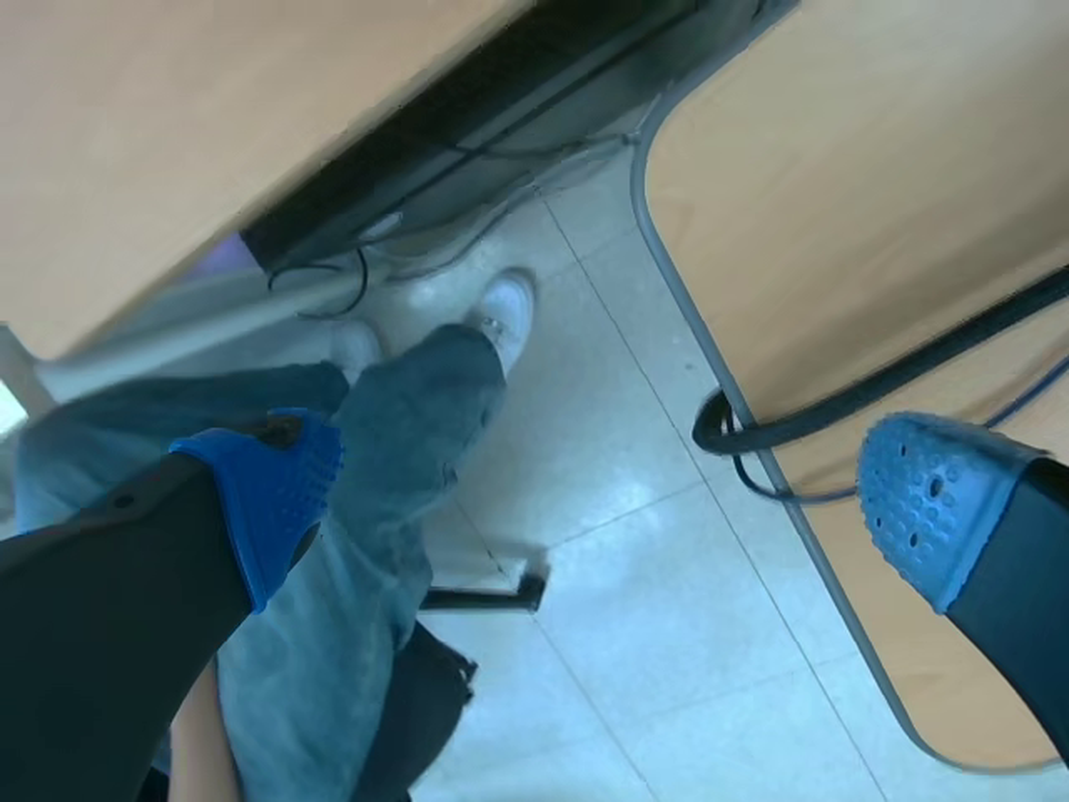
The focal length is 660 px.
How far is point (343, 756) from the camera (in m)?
0.73
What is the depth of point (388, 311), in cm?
120.5
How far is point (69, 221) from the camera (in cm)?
43.4
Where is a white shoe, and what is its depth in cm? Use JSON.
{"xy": [503, 313], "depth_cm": 110.3}
